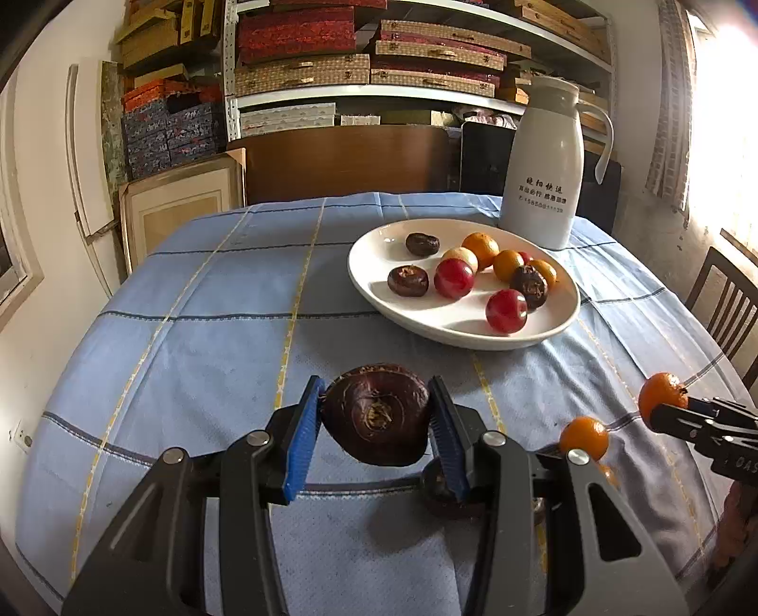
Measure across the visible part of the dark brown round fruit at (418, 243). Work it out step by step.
Real span ≈ 4.3 cm
Endpoints: (405, 240), (438, 249)
Span in pixels = sqrt((438 - 405)^2 + (249 - 240)^2) = 34 px
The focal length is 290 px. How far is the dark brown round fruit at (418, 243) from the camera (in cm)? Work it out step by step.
Distance = focal length * real span / span in pixels = 290 * 4.3 / 34 = 36.7 cm
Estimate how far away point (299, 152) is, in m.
0.998
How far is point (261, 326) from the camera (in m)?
0.267
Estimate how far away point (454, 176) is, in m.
1.114
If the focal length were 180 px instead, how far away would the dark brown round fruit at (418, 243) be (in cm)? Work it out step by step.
Distance = focal length * real span / span in pixels = 180 * 4.3 / 34 = 22.8 cm
